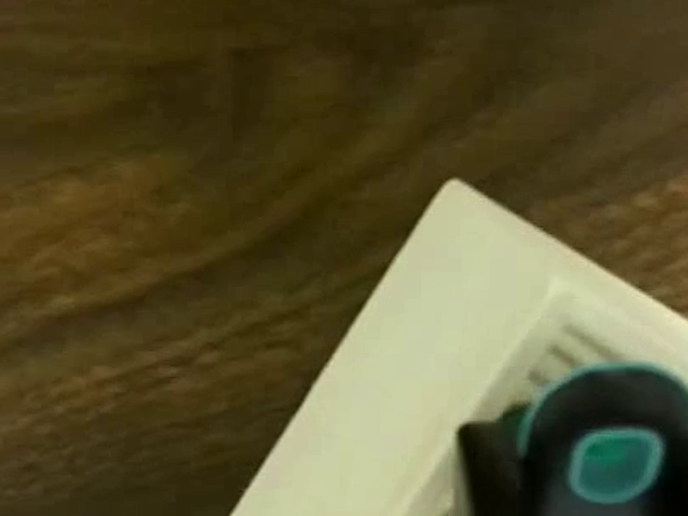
Q: What's the as-the-crow-flies distance from point <518, 194> to point <675, 394>?
Options: 199mm | 42mm | 70mm | 118mm
A: 70mm
Q: Tell me how far it is between point <350, 196> and point <505, 56>.
Options: 22mm | 36mm
A: 36mm
Q: I'd like to know the distance between point <294, 38> and point <199, 391>.
Options: 65mm | 119mm
A: 65mm
Q: Estimate depth: point <518, 194>.
Options: 52mm | 226mm | 25mm | 108mm
A: 226mm
Q: Depth estimate for point <294, 38>, please.
Options: 211mm | 371mm
A: 211mm
Q: Can you tell if point <230, 308> is more than 300mm away from the camera?
Options: No | Yes
A: No
Q: From where the camera stands, is point <350, 196> or point <675, 394> closer?
Options: point <350, 196> | point <675, 394>
A: point <675, 394>
